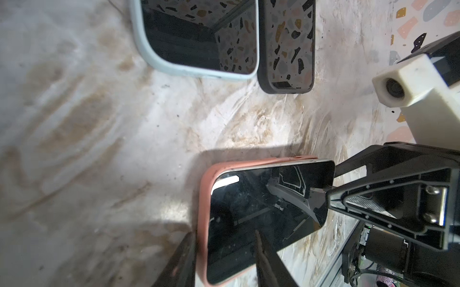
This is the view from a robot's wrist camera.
How far sideways must you move the gripper to be aligned with the pink phone case at x=202, y=211? 1.3 cm left, approximately.
Along the gripper's forward direction, how far do the fingertips have left to the pink phone case at x=202, y=211? Still 0.9 cm.
how far up or down should you move the gripper, in its own frame, to line up on the pink phone case at x=202, y=211? Go 1.5 cm up.
